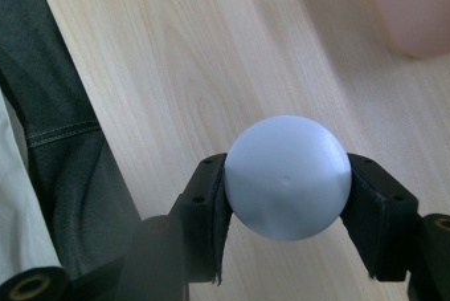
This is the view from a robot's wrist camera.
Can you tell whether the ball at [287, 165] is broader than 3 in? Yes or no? No.
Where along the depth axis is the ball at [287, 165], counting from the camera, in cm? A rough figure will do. 9 cm.
